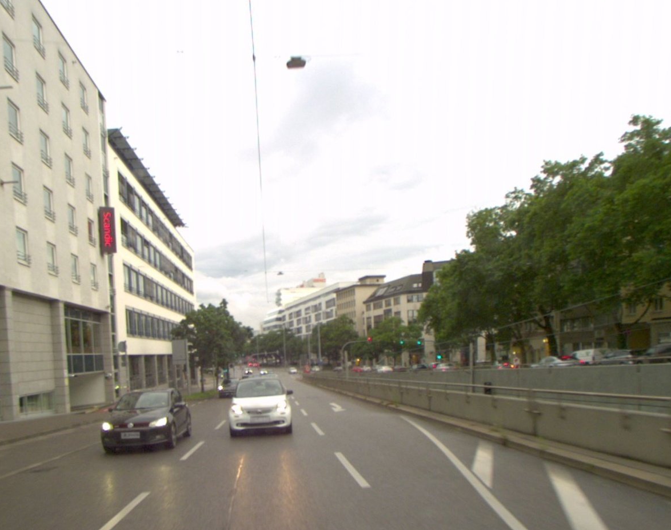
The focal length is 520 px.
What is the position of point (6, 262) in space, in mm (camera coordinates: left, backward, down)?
(13905, -20549, -299)

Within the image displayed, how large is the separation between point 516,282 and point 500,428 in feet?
156

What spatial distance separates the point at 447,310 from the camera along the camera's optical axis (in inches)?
2864

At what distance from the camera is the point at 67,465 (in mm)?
9751

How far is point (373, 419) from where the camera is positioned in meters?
15.9

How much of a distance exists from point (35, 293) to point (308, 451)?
18658mm

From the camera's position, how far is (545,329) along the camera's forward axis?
2982 inches

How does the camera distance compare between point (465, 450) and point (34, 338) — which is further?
point (34, 338)

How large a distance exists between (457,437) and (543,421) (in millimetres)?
2476

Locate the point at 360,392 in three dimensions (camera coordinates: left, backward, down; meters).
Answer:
(-1.31, -28.75, 7.07)

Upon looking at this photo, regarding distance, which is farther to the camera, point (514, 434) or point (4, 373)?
point (4, 373)

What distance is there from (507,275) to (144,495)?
5214 centimetres

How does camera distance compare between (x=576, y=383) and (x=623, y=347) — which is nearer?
(x=576, y=383)

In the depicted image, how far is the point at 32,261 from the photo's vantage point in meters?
23.1

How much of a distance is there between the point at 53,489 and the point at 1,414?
1543 cm

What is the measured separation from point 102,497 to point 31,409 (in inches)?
782

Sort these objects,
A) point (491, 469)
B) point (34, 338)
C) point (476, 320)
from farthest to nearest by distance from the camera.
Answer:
point (476, 320)
point (34, 338)
point (491, 469)

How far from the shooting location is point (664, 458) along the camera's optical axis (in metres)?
6.72

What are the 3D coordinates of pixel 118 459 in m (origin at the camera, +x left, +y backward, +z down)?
(4.73, -10.20, 4.16)

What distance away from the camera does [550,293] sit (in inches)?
1979

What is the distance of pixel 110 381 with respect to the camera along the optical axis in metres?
33.3

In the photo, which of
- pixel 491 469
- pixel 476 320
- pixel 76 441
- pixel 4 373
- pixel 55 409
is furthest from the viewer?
pixel 476 320

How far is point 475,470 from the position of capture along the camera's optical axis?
8060 mm
